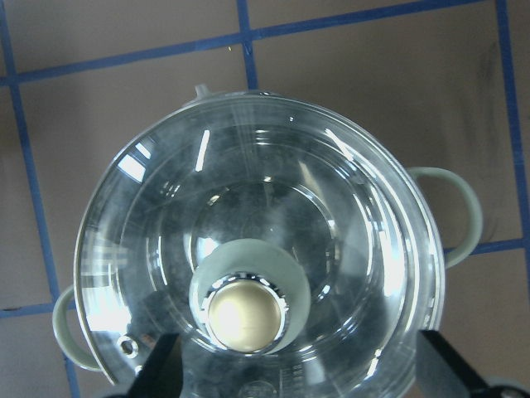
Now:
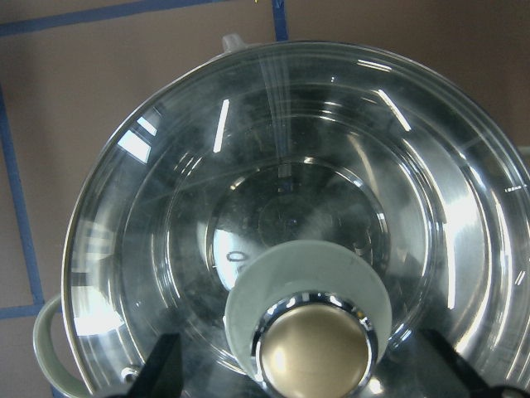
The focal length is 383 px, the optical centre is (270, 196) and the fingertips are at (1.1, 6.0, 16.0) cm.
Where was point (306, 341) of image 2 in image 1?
[241, 305]
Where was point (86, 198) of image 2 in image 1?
[92, 211]
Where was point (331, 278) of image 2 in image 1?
[263, 264]
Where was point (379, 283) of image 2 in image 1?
[300, 271]
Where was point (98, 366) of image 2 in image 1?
[101, 338]
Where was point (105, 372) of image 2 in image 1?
[106, 342]
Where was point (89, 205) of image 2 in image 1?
[94, 217]
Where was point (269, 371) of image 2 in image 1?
[213, 322]
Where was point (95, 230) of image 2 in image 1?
[98, 239]
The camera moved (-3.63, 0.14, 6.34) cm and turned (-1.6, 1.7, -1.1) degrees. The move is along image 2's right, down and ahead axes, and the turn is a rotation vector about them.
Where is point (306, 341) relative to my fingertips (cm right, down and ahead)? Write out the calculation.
Match in image 1: (241, 305)
Lens distortion: small
With the camera's turn undone = (241, 305) rotated by (1.6, -1.7, 1.1) degrees = (228, 293)
Disparity in x = 228 − 306 = -78 px
Pixels from centre = 228 − 270 = -42 px
Depth = (focal length × move right − pixels from centre × move ahead) ÷ disparity = (383 × (-3.63) − (-42) × 6.34) ÷ (-78) = (-1390.29 − (-266.28)) ÷ (-78) = -1124.01 ÷ (-78) = 14.4 cm
Right of the camera = (x − centre x) × depth ÷ focal length = (306 − 270) × 14.4 ÷ 383 = 1.4 cm
Down from the camera = (y − centre y) × depth ÷ focal length = (341 − 196) × 14.4 ÷ 383 = 5.5 cm
From the fingertips = (right, down, depth) − fingertips = (1.4, 5.5, 14.4) − (1.1, 6.0, 16.0) = (0.3, -0.5, -1.6) cm
Between the fingers? yes
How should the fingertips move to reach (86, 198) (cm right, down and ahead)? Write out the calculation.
Match in image 1: (92, 211)
Lens distortion: small
With the camera's turn undone = (92, 211) rotated by (1.6, -1.7, 1.1) degrees = (78, 197)
Disparity in x = 78 − 86 = -8 px, too small to triangulate
Depth ≈ 18.6 cm
Right of the camera = (x − centre x) × depth ÷ focal length = (86 − 270) × 18.6 ÷ 383 = -8.9 cm
Down from the camera = (y − centre y) × depth ÷ focal length = (198 − 196) × 18.6 ÷ 383 = 0.1 cm
From the fingertips = (right, down, depth) − fingertips = (-8.9, 0.1, 18.6) − (1.1, 6.0, 16.0) = (-10.0, -5.9, 2.6) cm
Between the fingers? no
